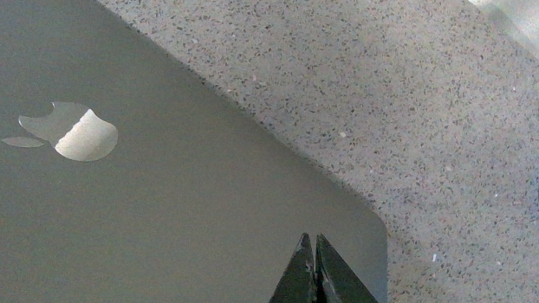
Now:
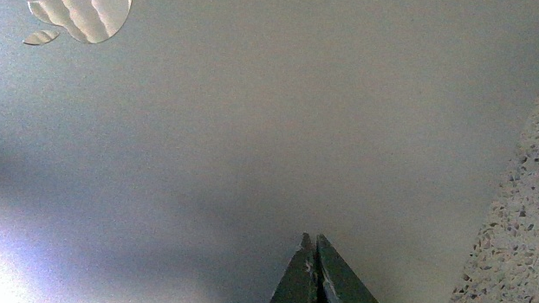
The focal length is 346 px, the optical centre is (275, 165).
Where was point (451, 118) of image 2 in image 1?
hidden
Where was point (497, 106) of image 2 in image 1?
hidden
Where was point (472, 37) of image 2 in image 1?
hidden
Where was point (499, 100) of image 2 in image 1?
hidden
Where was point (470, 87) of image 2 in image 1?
hidden
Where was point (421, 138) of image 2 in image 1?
out of view
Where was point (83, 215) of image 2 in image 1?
out of view
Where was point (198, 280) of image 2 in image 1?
out of view
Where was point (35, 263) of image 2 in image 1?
out of view
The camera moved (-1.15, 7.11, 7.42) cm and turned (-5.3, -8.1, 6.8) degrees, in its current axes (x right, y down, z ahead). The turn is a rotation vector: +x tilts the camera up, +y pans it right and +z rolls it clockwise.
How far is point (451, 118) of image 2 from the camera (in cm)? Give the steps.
Match in image 1: hidden, so can't triangulate
Depth ≈ 12.2 cm
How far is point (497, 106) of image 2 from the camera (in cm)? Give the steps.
Match in image 1: hidden, so can't triangulate
Depth ≈ 12.8 cm
